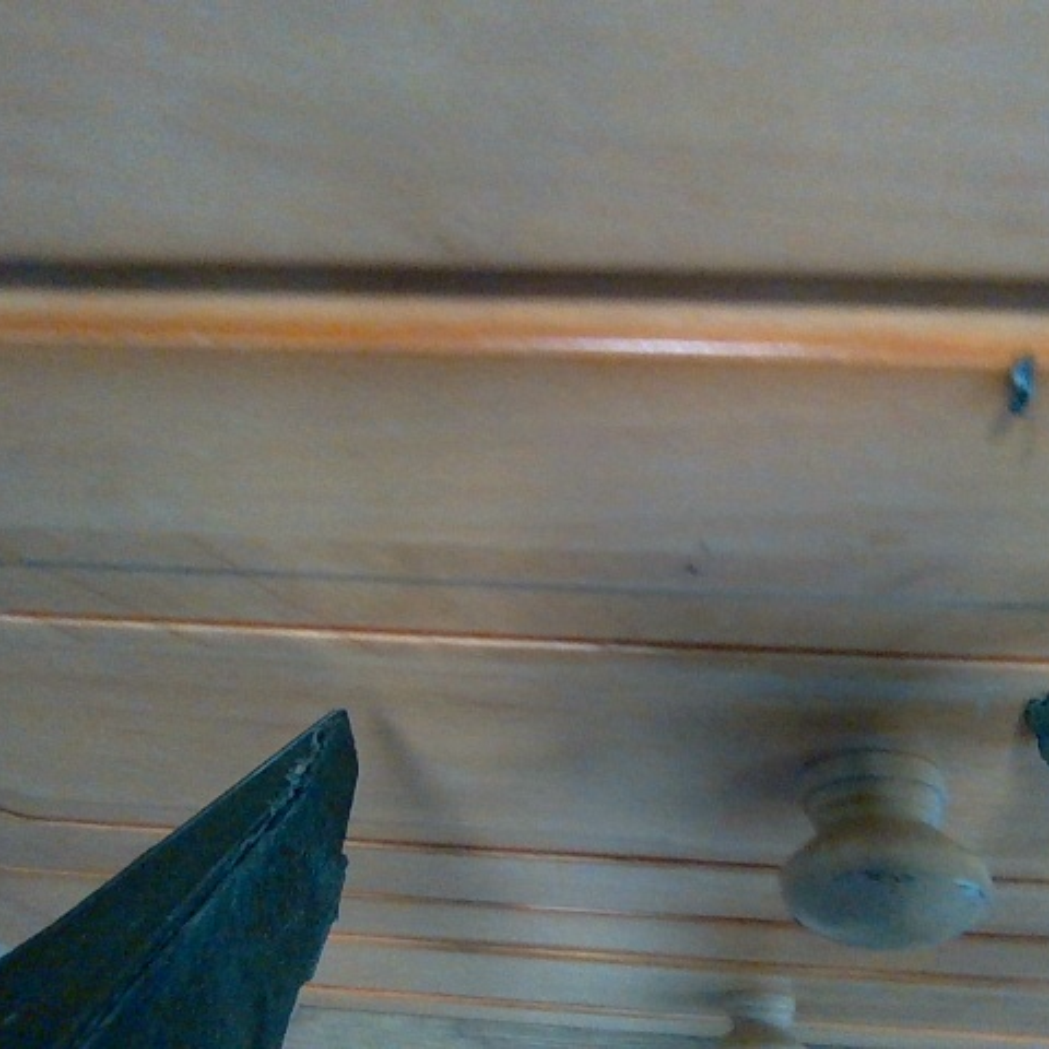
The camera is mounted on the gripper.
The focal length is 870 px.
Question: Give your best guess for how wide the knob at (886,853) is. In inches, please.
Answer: 0.9 in

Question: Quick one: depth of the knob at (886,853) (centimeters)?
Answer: 9.9 cm

